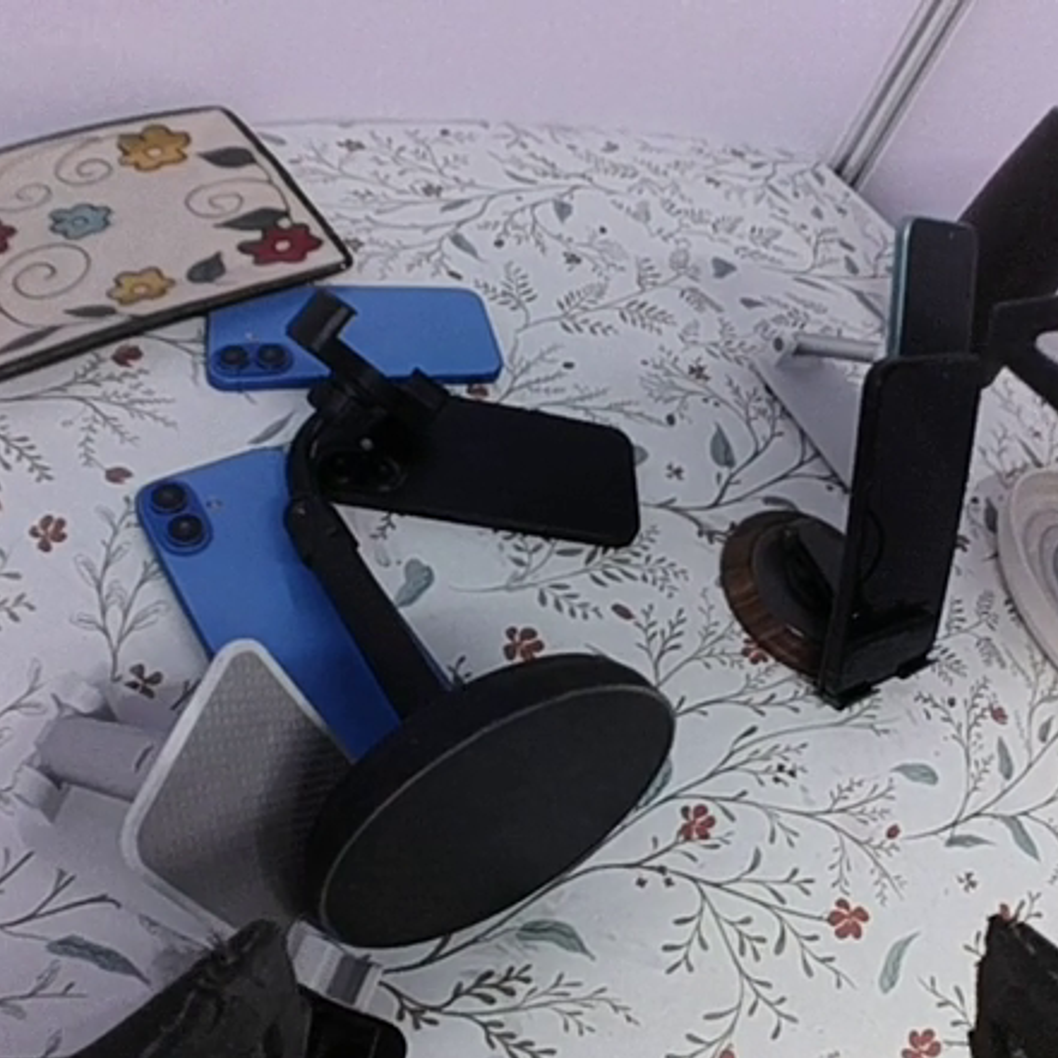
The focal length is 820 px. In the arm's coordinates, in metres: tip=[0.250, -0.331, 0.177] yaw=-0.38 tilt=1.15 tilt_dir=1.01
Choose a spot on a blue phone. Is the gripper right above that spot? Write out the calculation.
Blue phone: at (214, 521)
Where the gripper would land: (435, 1050)
Offset right in the picture ≈ -0.111 m
Offset up in the picture ≈ 0.172 m
Picture right, in the arm's axes = (cos(yaw), sin(yaw)) = (cos(-0.38), sin(-0.38)) = (0.929, -0.371)
Picture up, in the arm's axes = (-sin(yaw), cos(yaw)) = (0.371, 0.929)
Move = offset right · picture right + offset up · picture up = -0.111 · (0.929, -0.371) + 0.172 · (0.371, 0.929) = (-0.039, 0.201) m
Target = tip + move = (0.250, -0.331) + (-0.039, 0.201) = (0.211, -0.130) m
Length of the move = √((-0.039)² + 0.201²) = 0.205 m
Lined up (within 0.02 m)? 0.205 ≥ 0.02, so no
